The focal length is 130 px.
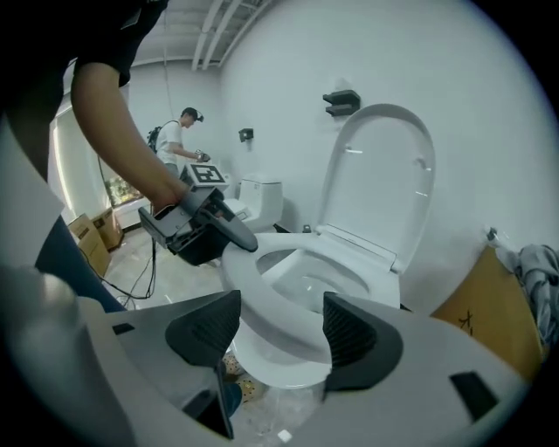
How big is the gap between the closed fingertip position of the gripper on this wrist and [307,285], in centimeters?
48.4

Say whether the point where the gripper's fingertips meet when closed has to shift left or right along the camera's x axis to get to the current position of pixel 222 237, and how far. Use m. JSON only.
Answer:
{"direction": "left", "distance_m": 0.090}

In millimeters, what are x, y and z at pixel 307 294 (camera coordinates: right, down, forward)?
(122, 297, 528)

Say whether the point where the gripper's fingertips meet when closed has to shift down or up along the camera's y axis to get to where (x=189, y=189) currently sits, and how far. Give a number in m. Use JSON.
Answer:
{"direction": "up", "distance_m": 0.108}

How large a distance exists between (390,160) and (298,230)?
87.5 cm

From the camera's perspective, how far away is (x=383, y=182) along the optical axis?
37.0cm

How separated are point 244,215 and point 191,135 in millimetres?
2072

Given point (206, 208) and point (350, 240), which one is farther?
point (350, 240)

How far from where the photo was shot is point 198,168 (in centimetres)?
19.4

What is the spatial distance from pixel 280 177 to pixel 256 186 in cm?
34.5

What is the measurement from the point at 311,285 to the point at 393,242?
0.362 m

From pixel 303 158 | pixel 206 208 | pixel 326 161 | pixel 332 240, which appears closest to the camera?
pixel 206 208

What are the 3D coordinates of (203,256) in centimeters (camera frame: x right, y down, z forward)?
(-13.5, 5.3, 21.2)

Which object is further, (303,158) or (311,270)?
(303,158)

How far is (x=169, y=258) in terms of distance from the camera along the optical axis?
101.2 centimetres

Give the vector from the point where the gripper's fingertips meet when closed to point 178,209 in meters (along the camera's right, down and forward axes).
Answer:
(-0.141, -0.077, 0.057)

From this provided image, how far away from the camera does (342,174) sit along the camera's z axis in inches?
18.42

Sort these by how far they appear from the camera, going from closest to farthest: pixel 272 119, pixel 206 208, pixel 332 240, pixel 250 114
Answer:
pixel 206 208 < pixel 332 240 < pixel 272 119 < pixel 250 114

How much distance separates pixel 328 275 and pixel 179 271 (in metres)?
1.129

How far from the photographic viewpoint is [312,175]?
856 mm

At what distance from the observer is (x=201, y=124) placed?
1666 millimetres

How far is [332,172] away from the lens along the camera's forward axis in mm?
481

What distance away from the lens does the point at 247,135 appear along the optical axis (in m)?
1.276

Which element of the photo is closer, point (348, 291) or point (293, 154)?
point (348, 291)

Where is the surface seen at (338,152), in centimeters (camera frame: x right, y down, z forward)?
(22.7, -28.8, 44.4)

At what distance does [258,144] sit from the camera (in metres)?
1.256

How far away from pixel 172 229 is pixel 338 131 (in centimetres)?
84.1
